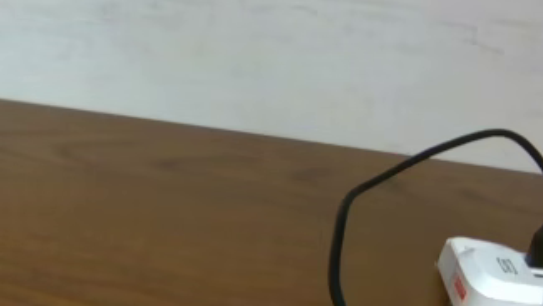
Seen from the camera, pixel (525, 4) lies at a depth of 0.55 m.
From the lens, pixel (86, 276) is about 0.36 m away.
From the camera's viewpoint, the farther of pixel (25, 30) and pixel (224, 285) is pixel (25, 30).
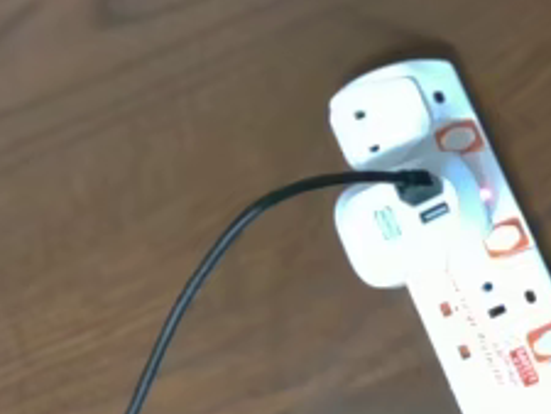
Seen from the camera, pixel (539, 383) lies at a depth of 0.36 m.
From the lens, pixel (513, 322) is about 0.37 m away.
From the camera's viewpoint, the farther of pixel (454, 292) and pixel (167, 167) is pixel (167, 167).
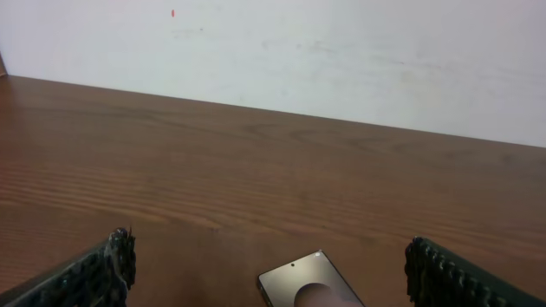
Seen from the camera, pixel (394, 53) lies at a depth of 0.56 m.
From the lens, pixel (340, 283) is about 0.27 m away.
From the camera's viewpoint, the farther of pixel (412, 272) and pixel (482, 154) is pixel (482, 154).
